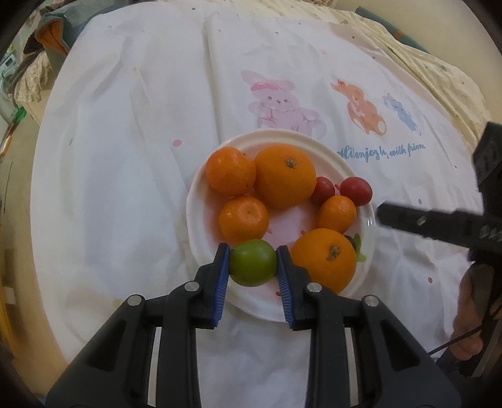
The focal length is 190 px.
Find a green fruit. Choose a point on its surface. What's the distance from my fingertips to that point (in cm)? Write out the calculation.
Where the fingertips would meet: at (251, 251), depth ≈ 13.1 cm
Green fruit: at (254, 266), depth ≈ 10.6 cm
Ahead = object depth − fingertip depth = 10.6 − 13.1 = -2.5 cm
Right of the fingertips ≈ 0.1 cm
Down from the fingertips ≈ 0.2 cm
Distance = √(ahead² + right² + down²) = √((-2.5)² + 0.1² + 0.2²) = 2.5 cm
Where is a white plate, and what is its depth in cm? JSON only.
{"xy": [200, 201], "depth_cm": 16.4}
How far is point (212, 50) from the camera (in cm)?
26.2
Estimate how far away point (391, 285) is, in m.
0.176
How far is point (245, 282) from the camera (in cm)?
10.9
